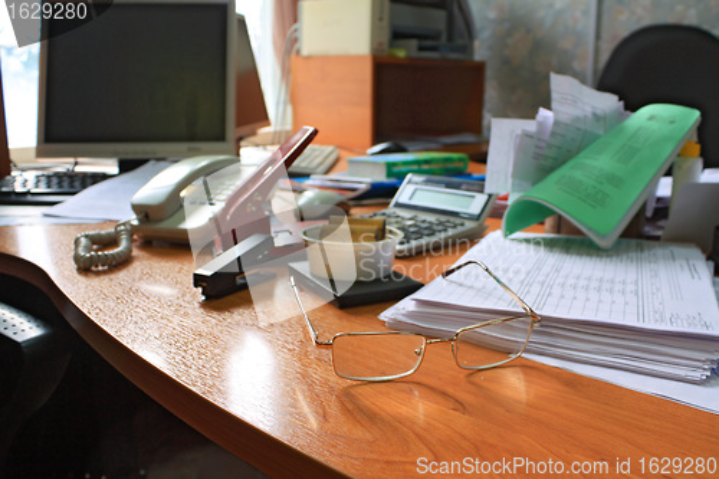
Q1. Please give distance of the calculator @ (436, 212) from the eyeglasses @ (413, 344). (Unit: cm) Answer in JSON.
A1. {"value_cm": 30.5}

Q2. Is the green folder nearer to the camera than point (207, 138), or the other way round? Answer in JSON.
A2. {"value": "green folder"}

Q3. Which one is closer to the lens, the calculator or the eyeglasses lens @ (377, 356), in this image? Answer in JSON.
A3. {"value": "eyeglasses lens"}

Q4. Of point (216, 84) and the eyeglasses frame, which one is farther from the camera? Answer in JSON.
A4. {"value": "point (216, 84)"}

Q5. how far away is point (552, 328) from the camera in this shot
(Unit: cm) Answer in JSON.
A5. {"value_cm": 61.0}

